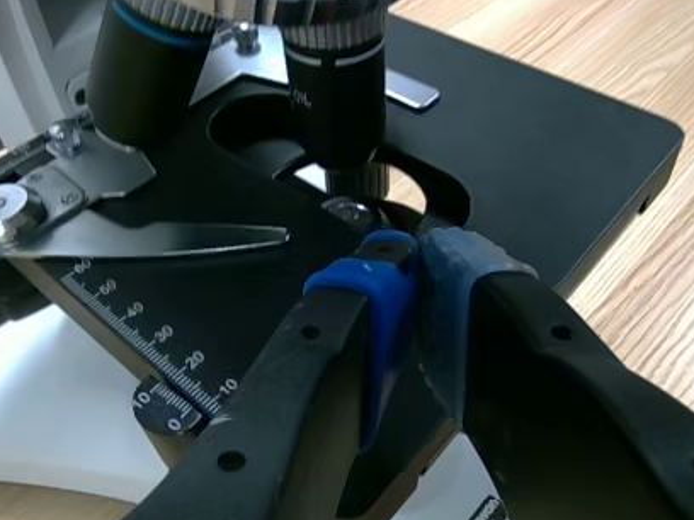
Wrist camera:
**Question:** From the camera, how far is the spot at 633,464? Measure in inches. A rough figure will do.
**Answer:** approx. 3 inches

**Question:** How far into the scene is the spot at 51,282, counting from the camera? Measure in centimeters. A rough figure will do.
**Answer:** approx. 16 centimeters

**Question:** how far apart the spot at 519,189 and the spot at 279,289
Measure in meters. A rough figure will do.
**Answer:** approx. 0.06 meters

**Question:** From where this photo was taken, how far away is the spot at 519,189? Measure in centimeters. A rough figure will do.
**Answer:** approx. 16 centimeters

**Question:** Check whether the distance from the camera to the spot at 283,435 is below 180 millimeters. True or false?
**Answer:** true

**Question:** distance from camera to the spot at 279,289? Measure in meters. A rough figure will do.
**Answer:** approx. 0.15 meters

